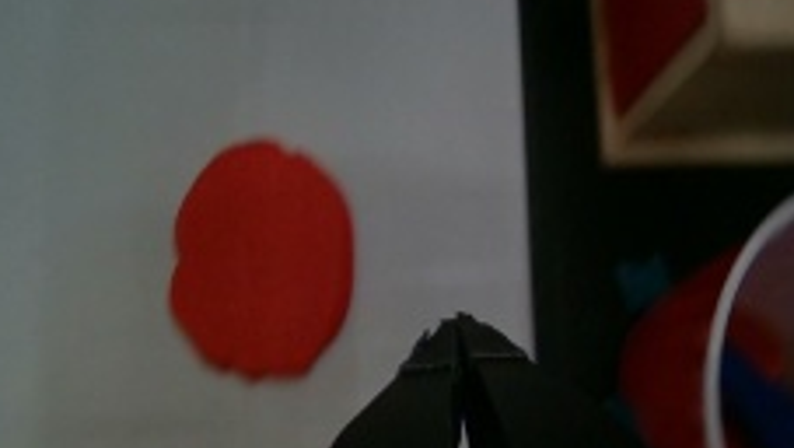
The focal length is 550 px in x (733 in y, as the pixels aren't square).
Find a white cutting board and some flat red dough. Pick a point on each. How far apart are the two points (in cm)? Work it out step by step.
White cutting board: pixel (124, 43), depth ≈ 25.8 cm
Flat red dough: pixel (264, 260), depth ≈ 24.7 cm
Gap in the image plane ≈ 10.5 cm
Depth gap = 25.8 − 24.7 = 1.1 cm
Total distance = √(gap in the image plane² + depth gap²) = √(10.5² + 1.1²) = 10.6 cm
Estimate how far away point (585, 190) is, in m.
0.27
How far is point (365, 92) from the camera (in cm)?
26.5
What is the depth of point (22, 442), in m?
0.24
